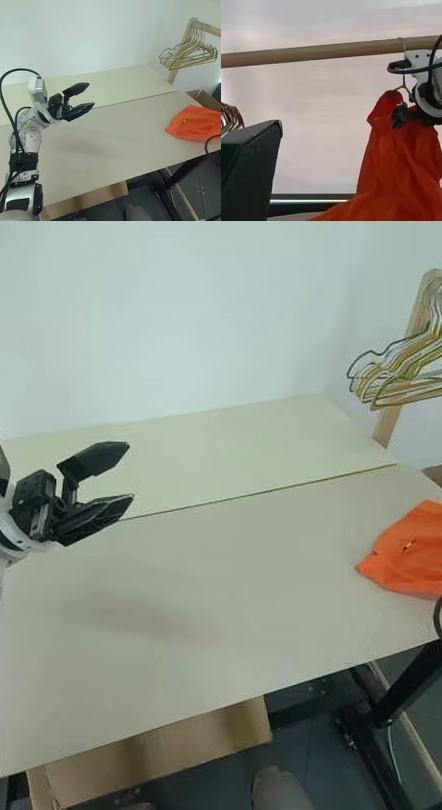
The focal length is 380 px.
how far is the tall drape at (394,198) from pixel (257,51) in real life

approximately 372 millimeters

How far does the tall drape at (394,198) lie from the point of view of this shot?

approximately 642 millimeters

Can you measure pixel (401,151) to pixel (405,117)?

approximately 74 millimeters

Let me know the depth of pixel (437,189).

approximately 590 millimeters

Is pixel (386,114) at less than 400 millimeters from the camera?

no

